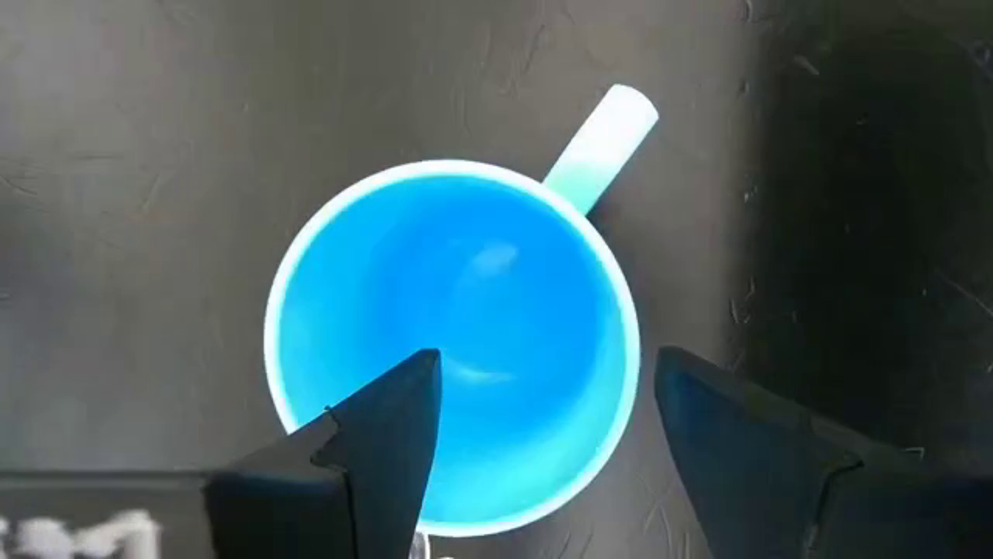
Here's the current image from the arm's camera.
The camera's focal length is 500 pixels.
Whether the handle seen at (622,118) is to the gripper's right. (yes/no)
Yes
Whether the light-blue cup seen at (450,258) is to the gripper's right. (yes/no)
No
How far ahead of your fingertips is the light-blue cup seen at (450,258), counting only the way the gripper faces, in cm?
Estimated 9.1 centimeters.
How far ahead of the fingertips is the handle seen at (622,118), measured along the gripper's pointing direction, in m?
Approximately 0.028 meters.
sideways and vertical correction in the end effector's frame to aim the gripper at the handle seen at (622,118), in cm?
It's 1.9 centimeters right and 5.0 centimeters up in the gripper's frame.
